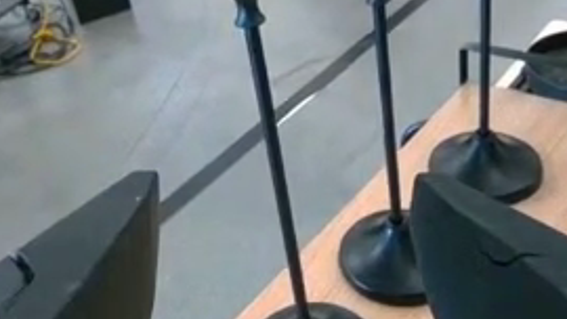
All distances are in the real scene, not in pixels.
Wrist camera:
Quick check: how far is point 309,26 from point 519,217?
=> 2.75 metres.
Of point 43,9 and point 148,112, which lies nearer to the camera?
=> Point 148,112.
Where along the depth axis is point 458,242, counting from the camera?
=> 0.09 metres.
